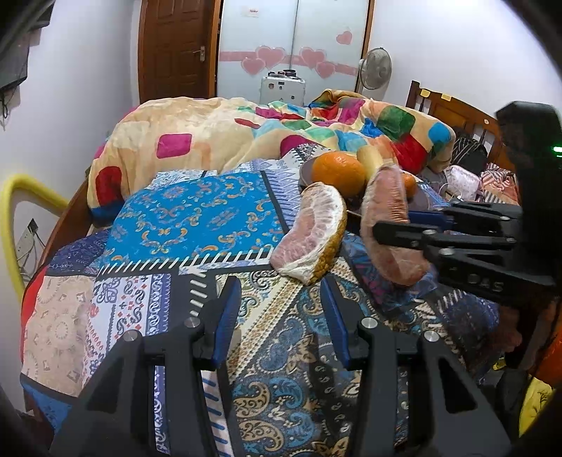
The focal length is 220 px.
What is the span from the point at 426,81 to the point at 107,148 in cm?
198.0

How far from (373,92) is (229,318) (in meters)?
2.257

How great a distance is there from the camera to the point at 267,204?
0.857 ft

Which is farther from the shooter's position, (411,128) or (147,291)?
(411,128)

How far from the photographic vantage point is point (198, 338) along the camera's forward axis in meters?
0.071

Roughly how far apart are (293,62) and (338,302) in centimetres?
220.1

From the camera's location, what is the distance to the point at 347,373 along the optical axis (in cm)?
11.4

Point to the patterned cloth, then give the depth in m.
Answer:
(197, 214), 0.235 m

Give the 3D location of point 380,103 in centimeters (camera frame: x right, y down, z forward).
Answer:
(41.3, -51.5, 72.5)

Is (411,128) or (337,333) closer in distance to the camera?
(337,333)

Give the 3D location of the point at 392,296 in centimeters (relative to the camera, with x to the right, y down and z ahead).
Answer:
(9.7, 6.1, 16.4)

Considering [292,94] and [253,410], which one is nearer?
[253,410]

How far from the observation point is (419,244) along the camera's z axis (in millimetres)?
118

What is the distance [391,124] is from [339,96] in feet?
1.427

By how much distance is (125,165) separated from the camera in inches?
17.65

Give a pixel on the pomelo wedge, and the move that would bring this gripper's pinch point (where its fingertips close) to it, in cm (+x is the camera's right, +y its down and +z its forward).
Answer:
[311,234], offset (2.6, -2.8, 5.4)

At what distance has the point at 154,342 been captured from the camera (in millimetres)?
64

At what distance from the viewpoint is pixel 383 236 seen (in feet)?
0.481

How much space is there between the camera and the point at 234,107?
773mm
